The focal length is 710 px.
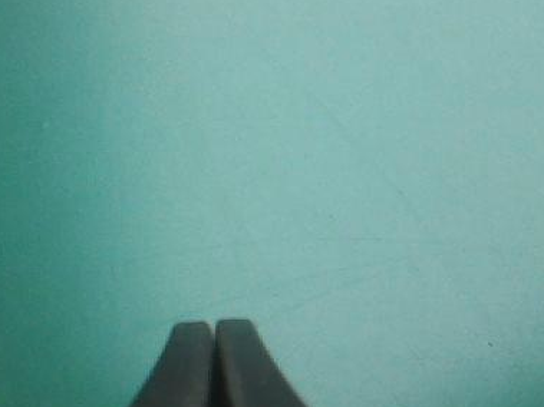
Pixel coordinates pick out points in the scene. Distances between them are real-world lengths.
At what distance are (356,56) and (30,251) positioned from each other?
0.18 meters

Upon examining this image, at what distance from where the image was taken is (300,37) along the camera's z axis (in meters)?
0.36

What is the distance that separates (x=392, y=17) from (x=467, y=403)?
0.625 ft

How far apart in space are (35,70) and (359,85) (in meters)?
0.16

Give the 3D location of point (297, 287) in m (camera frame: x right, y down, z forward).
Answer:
(0.012, 0.038, 0.327)

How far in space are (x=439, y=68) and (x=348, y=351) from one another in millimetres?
151

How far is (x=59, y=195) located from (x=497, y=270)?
8.15 inches

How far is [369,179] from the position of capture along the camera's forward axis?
0.35 meters

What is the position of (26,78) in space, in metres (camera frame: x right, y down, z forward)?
(-0.117, -0.060, 0.328)

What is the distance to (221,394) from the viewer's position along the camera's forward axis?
9.6cm

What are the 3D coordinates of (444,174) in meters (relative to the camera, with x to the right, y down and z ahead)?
(0.083, -0.014, 0.354)

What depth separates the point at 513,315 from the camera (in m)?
0.34

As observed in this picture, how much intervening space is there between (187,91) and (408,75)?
0.11 meters

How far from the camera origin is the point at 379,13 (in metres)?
0.37

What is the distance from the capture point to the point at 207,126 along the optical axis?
0.34 m

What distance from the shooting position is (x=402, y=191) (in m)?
0.35

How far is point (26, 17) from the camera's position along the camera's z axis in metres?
0.34

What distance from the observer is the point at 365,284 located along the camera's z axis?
334mm
